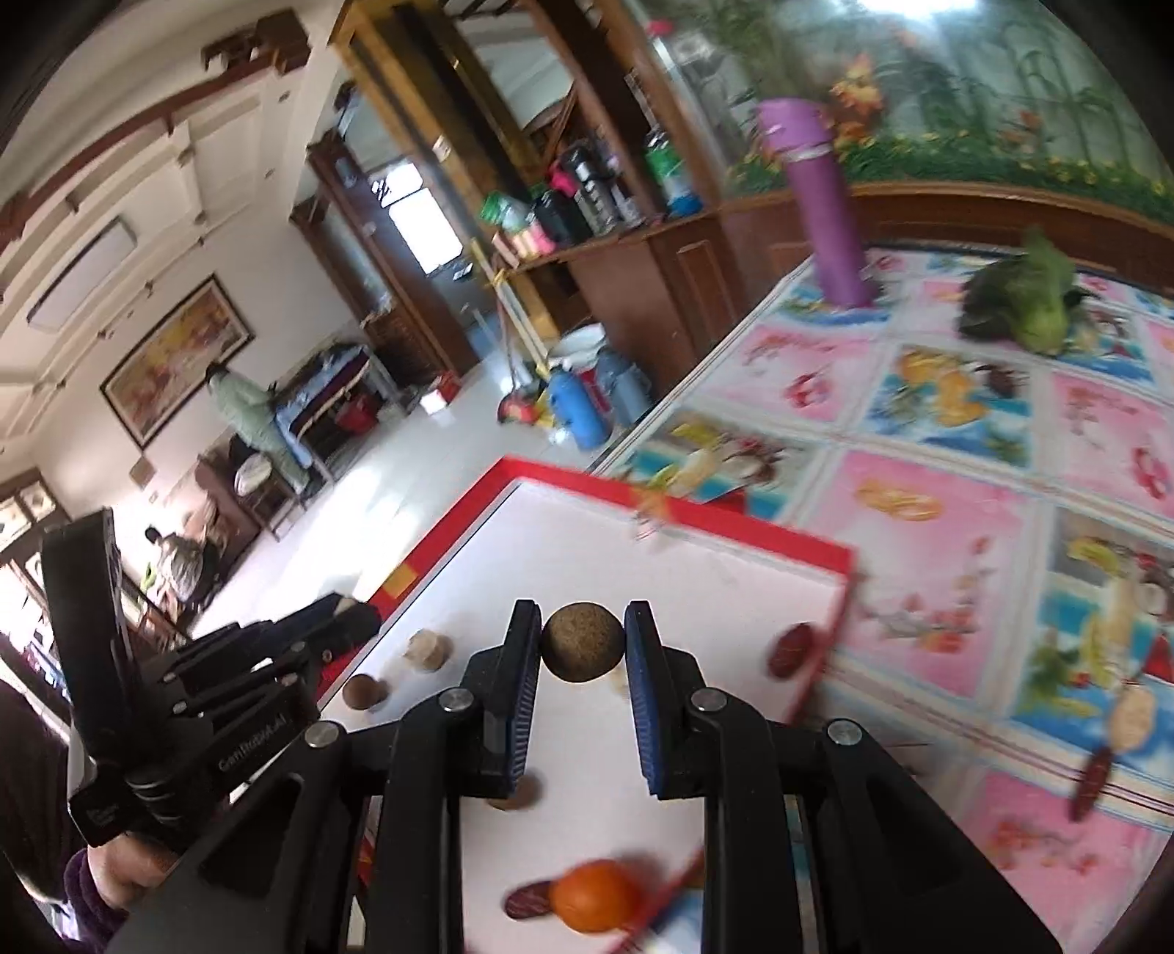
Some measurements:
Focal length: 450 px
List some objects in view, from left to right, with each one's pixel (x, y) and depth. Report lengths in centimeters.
red bucket: [358, 415]; 360.7 cm
black thermos bottle: [560, 217]; 142.6 cm
blue plastic jug: [571, 406]; 172.6 cm
blue plastic jug: [627, 391]; 164.7 cm
white tray with red rim: [719, 585]; 22.5 cm
purple bottle: [839, 191]; 30.2 cm

